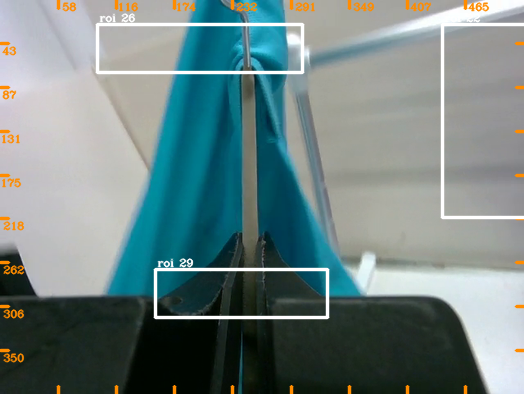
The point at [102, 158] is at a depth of 0.766 m.
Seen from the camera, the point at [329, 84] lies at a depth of 0.591 m.
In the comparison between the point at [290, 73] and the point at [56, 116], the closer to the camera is the point at [290, 73].
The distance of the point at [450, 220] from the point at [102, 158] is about 0.779 m.
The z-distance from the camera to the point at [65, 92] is 0.697 m.
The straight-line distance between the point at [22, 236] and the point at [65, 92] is 0.315 m.
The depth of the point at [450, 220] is 0.634 m.
